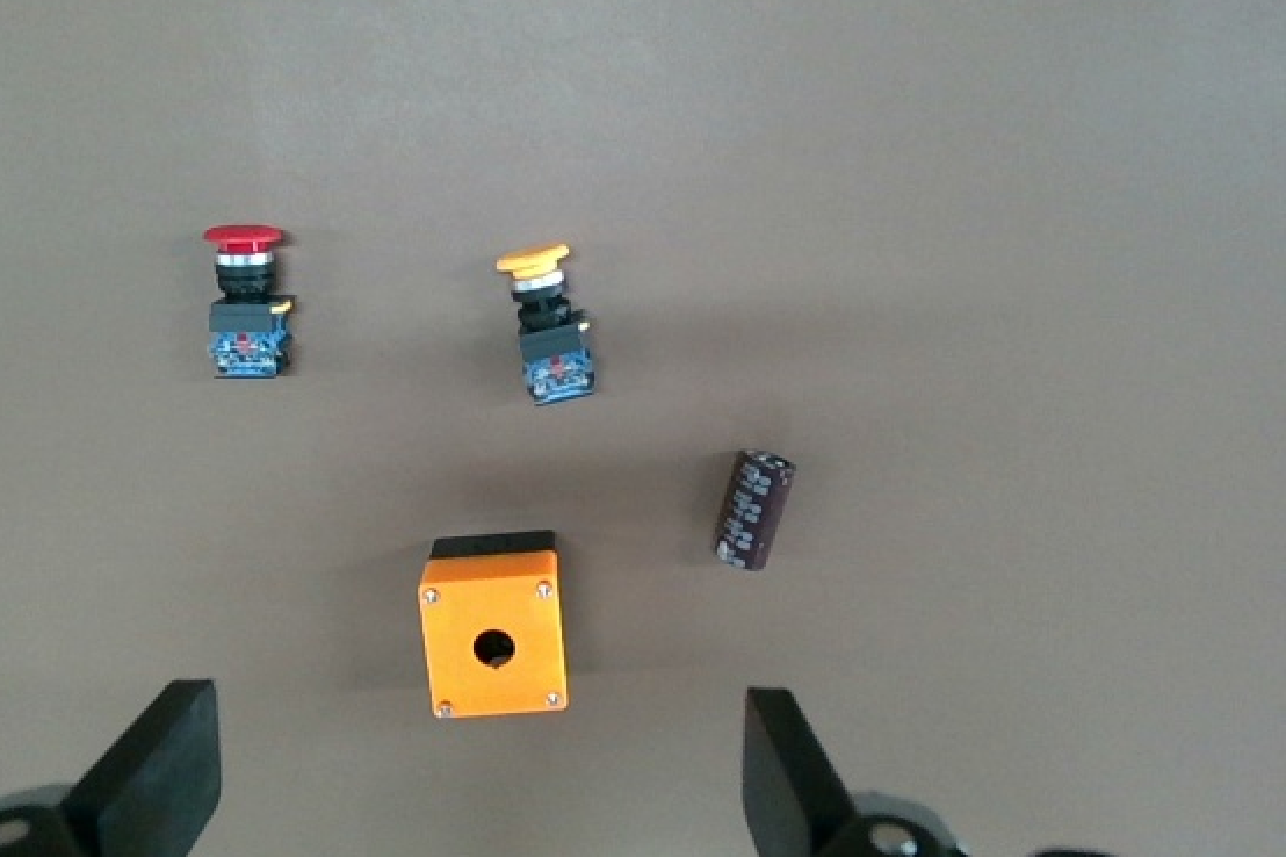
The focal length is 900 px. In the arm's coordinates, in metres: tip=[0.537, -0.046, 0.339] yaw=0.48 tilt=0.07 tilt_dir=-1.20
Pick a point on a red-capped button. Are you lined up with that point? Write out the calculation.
Red-capped button: at (235, 238)
Where the gripper would land: (527, 384)
Offset right in the picture ≈ -0.147 m
Offset up in the picture ≈ 0.078 m
Picture right, in the arm's axes = (cos(yaw), sin(yaw)) = (cos(0.48), sin(0.48)) = (0.887, 0.462)
Picture up, in the arm's axes = (-sin(yaw), cos(yaw)) = (-0.462, 0.887)
Move = offset right × picture right + offset up × picture up = -0.147 × (0.887, 0.462) + 0.078 × (-0.462, 0.887) = (-0.166, 0.001) m
Target = tip + move = (0.537, -0.046) + (-0.166, 0.001) = (0.371, -0.045) m
Length of the move = √((-0.166)² + 0.001²) = 0.166 m
Lined up (within 0.02 m)? 0.166 ≥ 0.02, so no
